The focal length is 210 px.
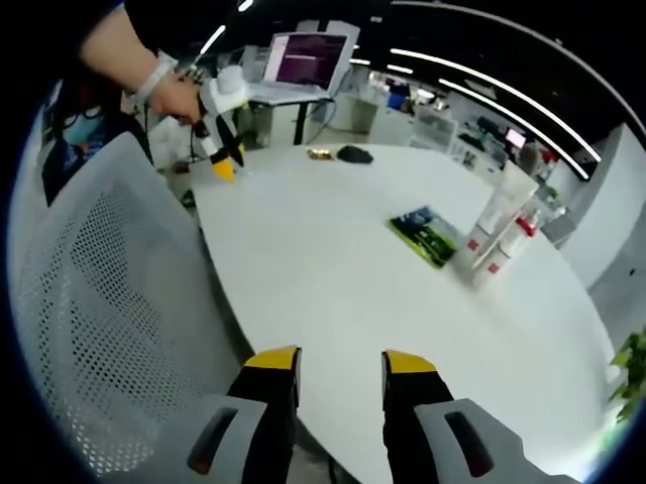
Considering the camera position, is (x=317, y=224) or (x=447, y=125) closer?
(x=317, y=224)

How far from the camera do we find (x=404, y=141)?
227.9 centimetres

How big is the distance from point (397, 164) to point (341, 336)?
0.543 m

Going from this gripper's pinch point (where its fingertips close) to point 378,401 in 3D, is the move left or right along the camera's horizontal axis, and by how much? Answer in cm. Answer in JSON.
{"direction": "right", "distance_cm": 2.6}

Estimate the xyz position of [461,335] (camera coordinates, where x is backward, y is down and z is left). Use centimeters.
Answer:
(-22.3, 10.5, -15.9)

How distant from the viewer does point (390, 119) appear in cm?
231.7

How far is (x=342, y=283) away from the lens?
242 mm

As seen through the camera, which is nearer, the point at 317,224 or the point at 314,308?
the point at 314,308

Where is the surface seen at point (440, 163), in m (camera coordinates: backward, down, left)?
(-0.783, -0.379, -0.446)

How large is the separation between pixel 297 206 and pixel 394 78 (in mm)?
5450

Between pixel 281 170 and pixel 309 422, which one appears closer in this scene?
pixel 309 422

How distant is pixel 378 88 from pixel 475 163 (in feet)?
5.884

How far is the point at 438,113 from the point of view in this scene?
1.455m

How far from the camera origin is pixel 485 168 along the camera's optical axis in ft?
5.795

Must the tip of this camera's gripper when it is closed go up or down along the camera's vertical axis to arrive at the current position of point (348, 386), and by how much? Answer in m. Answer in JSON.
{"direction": "down", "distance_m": 0.064}

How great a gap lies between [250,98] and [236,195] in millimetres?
348

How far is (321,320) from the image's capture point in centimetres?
20.5

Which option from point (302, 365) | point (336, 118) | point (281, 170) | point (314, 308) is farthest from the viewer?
point (336, 118)

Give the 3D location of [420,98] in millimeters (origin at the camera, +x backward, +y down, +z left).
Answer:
(-3905, -3737, -2035)

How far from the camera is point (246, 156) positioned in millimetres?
424

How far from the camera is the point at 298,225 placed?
0.294 m

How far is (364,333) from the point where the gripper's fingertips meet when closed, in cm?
8.3

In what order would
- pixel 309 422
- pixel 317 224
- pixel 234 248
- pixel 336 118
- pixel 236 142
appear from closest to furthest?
pixel 309 422 → pixel 234 248 → pixel 317 224 → pixel 236 142 → pixel 336 118

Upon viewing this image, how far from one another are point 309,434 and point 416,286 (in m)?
0.213

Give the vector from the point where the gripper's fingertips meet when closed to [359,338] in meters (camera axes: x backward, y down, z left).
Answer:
(-0.072, 0.030, -0.012)

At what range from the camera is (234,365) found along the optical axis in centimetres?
15.5

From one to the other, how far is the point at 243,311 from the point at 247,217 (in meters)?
0.147
